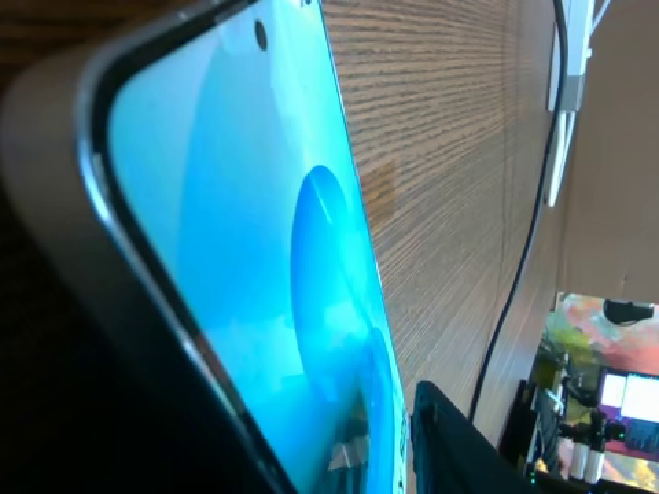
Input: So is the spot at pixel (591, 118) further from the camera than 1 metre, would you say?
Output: No.
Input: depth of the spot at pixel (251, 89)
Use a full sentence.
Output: The range from the camera to the spot at pixel (251, 89) is 0.065 metres.
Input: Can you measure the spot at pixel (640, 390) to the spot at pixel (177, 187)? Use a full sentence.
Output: As the crow flies, the spot at pixel (640, 390) to the spot at pixel (177, 187) is 2.710 metres.
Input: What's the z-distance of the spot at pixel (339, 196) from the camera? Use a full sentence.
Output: Seen from the camera, the spot at pixel (339, 196) lies at a depth of 0.094 metres.
